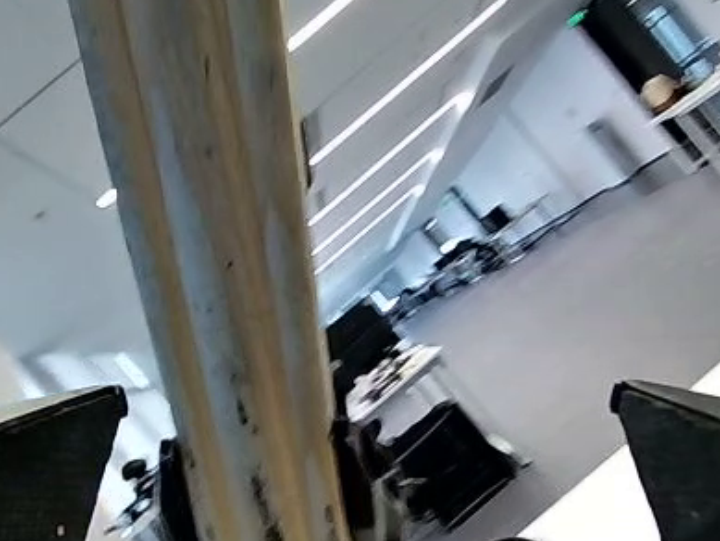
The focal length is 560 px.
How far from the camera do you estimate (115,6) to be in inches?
5.29

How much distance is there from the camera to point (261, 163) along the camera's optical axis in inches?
5.69

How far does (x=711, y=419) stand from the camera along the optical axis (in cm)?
6.8

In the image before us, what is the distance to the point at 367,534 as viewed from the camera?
0.208 meters

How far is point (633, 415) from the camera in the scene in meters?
0.088

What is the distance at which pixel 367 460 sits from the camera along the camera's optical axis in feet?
0.689

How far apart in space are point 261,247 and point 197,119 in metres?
0.032

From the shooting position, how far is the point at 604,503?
58.1 centimetres

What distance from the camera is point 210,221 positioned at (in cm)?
14.4

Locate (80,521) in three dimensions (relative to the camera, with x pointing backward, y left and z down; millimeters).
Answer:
(-80, 42, 37)

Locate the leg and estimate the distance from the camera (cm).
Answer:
[208, 256], 14.8 cm

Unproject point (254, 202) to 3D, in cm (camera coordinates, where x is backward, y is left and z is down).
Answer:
(-14.5, 2.6, -1.6)

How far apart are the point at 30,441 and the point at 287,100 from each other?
3.96 inches
